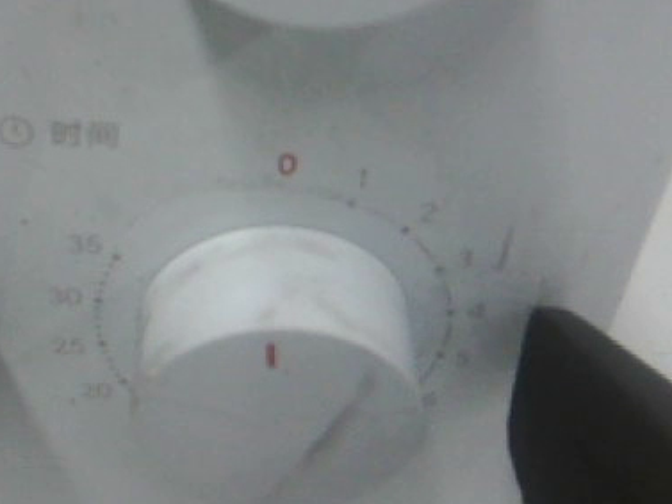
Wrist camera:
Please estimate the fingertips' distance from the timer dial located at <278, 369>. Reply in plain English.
The distance from the fingertips to the timer dial located at <278, 369> is 1.9 centimeters.
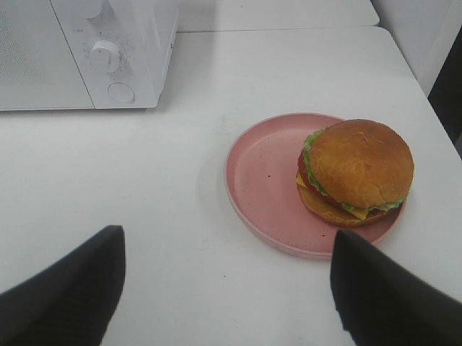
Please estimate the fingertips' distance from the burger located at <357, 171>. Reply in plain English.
The distance from the fingertips to the burger located at <357, 171> is 23.7 centimeters.
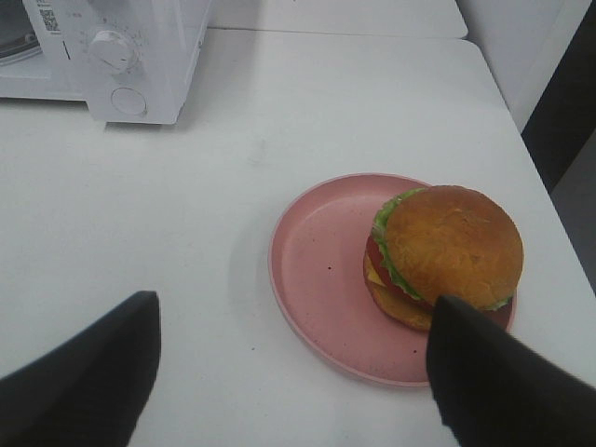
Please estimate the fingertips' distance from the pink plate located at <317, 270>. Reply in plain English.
The distance from the fingertips to the pink plate located at <317, 270> is 29.3 centimeters.
